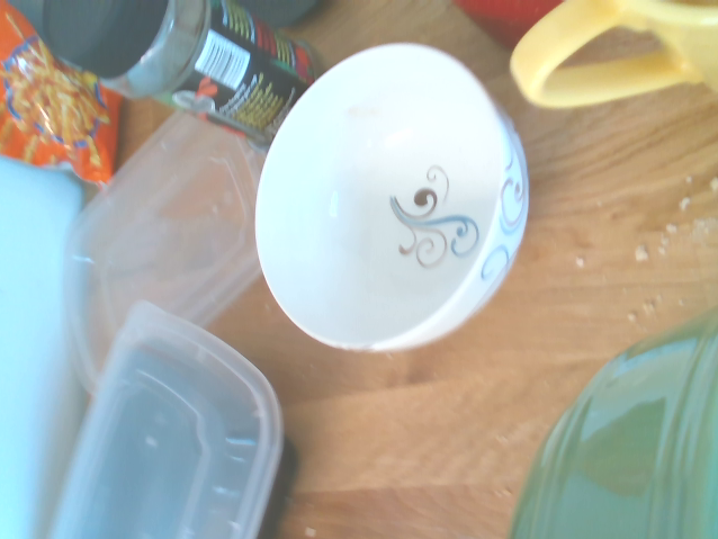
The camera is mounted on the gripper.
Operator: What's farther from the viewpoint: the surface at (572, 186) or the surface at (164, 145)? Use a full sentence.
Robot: Of the two, the surface at (572, 186) and the surface at (164, 145), the farther is the surface at (164, 145).
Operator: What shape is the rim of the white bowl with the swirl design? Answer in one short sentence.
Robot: The rim of the bowl is round.
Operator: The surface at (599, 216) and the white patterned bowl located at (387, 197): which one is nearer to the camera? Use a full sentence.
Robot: The surface at (599, 216) and the white patterned bowl located at (387, 197) differ in depth, and the closer of them is the surface at (599, 216).
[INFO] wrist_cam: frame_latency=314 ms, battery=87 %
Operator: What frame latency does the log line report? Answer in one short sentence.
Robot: The frame latency is 314 ms.
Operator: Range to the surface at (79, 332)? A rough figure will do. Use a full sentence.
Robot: The distance between the lens and the surface at (79, 332) is 55 cm.
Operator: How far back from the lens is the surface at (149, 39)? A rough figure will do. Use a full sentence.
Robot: The surface at (149, 39) has a depth from the camera of 30 cm.
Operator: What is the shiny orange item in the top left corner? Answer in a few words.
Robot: A packet of food
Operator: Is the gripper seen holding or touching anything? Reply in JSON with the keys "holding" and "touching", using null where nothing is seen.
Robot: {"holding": null, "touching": null}
